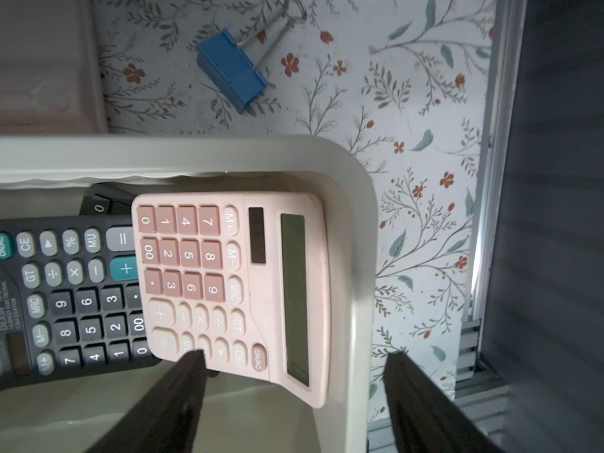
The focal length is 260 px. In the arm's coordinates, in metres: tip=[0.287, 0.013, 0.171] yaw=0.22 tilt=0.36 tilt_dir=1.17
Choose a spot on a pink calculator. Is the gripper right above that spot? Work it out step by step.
Pink calculator: pixel (233, 274)
Going straight down, the gripper lands at: (276, 285)
Offset right in the picture ≈ -0.026 m
Offset up in the picture ≈ 0.002 m
Picture right, in the arm's axes = (cos(yaw), sin(yaw)) = (cos(0.22), sin(0.22)) = (0.976, 0.218)
Picture up, in the arm's axes = (-sin(yaw), cos(yaw)) = (-0.218, 0.976)
Move = offset right · picture right + offset up · picture up = -0.026 · (0.976, 0.218) + 0.002 · (-0.218, 0.976) = (-0.026, -0.004) m
Target = tip + move = (0.287, 0.013) + (-0.026, -0.004) = (0.261, 0.009) m
Distance to move = √((-0.026)² + (-0.004)²) = 0.026 m
Lined up (within 0.02 m)? 0.026 ≥ 0.02, so no
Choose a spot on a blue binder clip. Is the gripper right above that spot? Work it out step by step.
Blue binder clip: pixel (223, 61)
Going straight down, the gripper lands at: (276, 285)
Offset right in the picture ≈ -0.031 m
Offset up in the picture ≈ 0.143 m
Picture right, in the arm's axes = (cos(yaw), sin(yaw)) = (cos(0.22), sin(0.22)) = (0.976, 0.218)
Picture up, in the arm's axes = (-sin(yaw), cos(yaw)) = (-0.218, 0.976)
Move = offset right · picture right + offset up · picture up = -0.031 · (0.976, 0.218) + 0.143 · (-0.218, 0.976) = (-0.061, 0.133) m
Target = tip + move = (0.287, 0.013) + (-0.061, 0.133) = (0.226, 0.146) m
Distance to move = √((-0.061)² + 0.133²) = 0.146 m
Lined up (within 0.02 m)? 0.146 ≥ 0.02, so no
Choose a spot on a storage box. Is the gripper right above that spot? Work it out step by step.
Storage box: pixel (13, 176)
Going straight down, the gripper lands at: (276, 285)
Offset right in the picture ≈ -0.094 m
Offset up in the picture ≈ 0.063 m
Picture right, in the arm's axes = (cos(yaw), sin(yaw)) = (cos(0.22), sin(0.22)) = (0.976, 0.218)
Picture up, in the arm's axes = (-sin(yaw), cos(yaw)) = (-0.218, 0.976)
Move = offset right · picture right + offset up · picture up = -0.094 · (0.976, 0.218) + 0.063 · (-0.218, 0.976) = (-0.105, 0.041) m
Target = tip + move = (0.287, 0.013) + (-0.105, 0.041) = (0.182, 0.054) m
Distance to move = √((-0.105)² + 0.041²) = 0.113 m
Lined up (within 0.02 m)? 0.113 ≥ 0.02, so no
